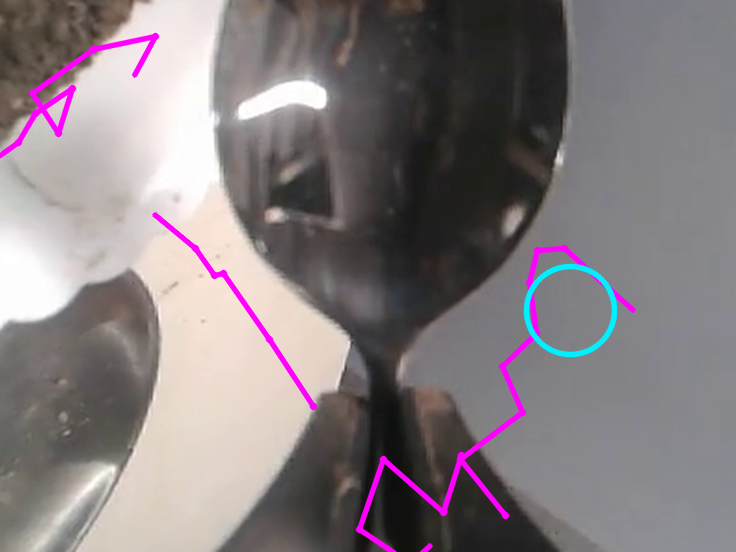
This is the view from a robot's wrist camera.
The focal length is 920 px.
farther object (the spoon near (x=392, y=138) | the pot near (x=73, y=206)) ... pot
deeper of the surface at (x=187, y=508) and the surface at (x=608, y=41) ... surface at (x=608, y=41)
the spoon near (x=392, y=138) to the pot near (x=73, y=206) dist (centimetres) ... 6
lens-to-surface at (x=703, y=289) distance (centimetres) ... 78
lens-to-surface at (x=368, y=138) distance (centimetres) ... 11
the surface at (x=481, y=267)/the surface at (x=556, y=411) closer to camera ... surface at (x=481, y=267)
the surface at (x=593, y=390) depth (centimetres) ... 89
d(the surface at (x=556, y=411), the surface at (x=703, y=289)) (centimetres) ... 21
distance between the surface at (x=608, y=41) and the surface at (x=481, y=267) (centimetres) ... 65
